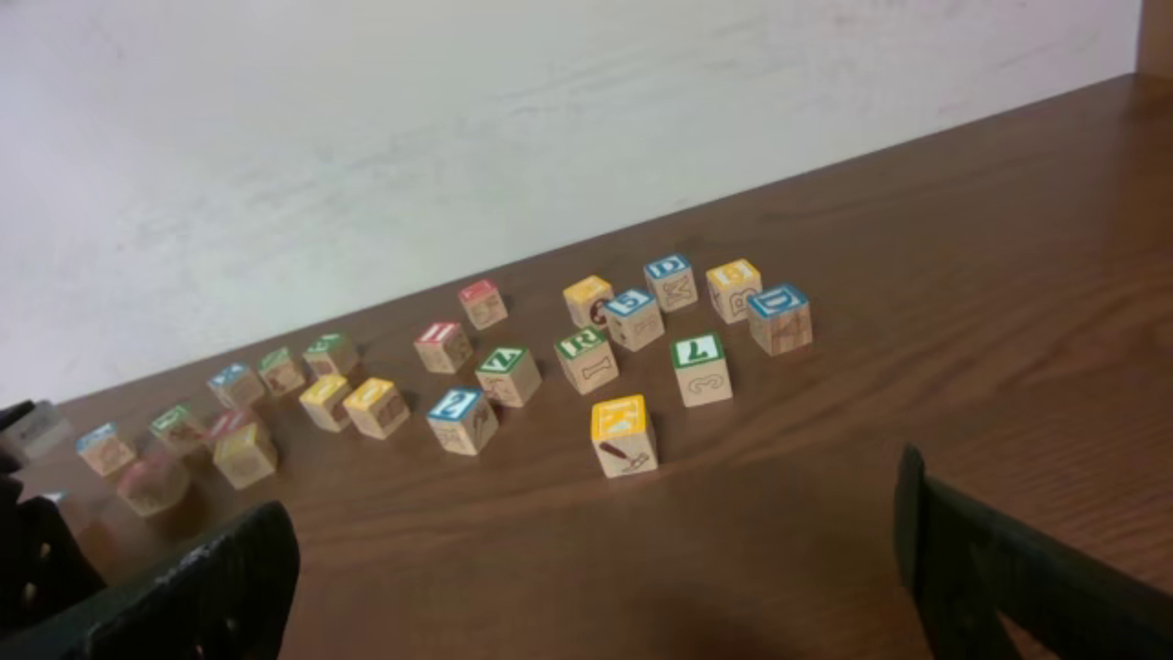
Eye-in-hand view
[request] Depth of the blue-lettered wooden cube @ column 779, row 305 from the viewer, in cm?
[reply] 37.1 centimeters.
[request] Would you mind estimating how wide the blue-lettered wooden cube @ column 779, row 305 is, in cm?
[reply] 3.8 centimeters.
